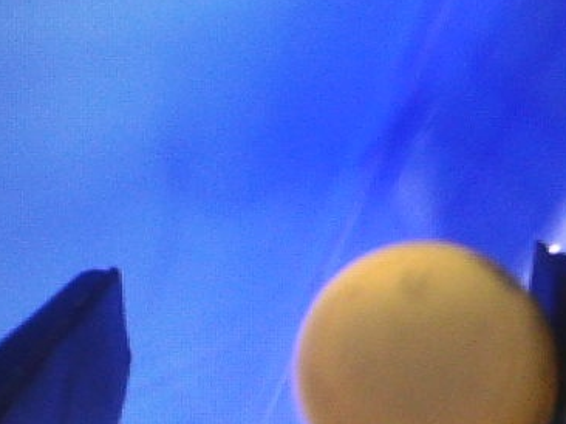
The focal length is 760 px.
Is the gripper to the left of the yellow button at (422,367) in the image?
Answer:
Yes
